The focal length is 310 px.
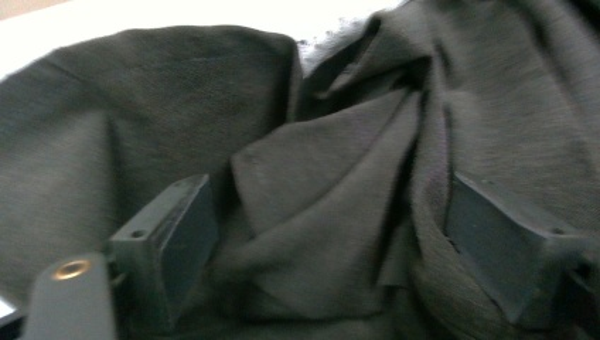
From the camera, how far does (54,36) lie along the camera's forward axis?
10.94 inches

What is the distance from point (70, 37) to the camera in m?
0.279
